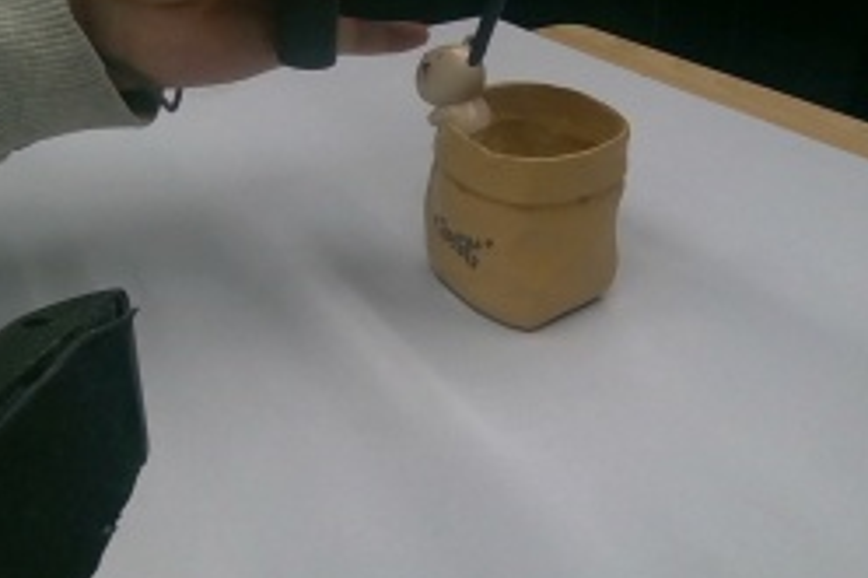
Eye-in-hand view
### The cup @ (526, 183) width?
7.4 centimeters or so.

